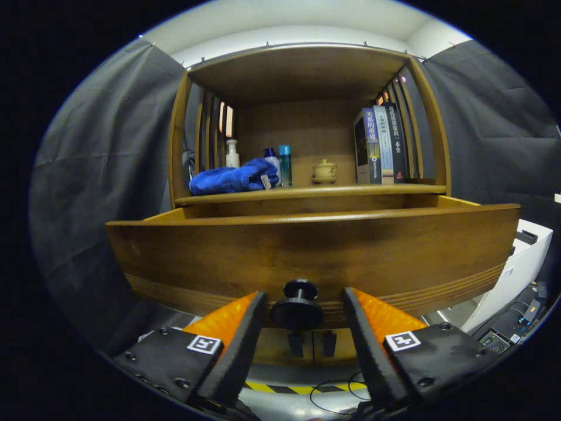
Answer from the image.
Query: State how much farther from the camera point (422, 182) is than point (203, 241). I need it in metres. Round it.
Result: 0.19
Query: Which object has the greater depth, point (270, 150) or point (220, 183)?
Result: point (270, 150)
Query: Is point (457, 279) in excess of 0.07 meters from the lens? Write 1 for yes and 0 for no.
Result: 1
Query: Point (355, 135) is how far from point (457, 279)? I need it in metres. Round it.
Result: 0.57
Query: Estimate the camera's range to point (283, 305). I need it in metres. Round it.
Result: 0.12
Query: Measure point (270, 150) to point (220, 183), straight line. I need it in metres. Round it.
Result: 0.28
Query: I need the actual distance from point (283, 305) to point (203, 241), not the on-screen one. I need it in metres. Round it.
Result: 0.09
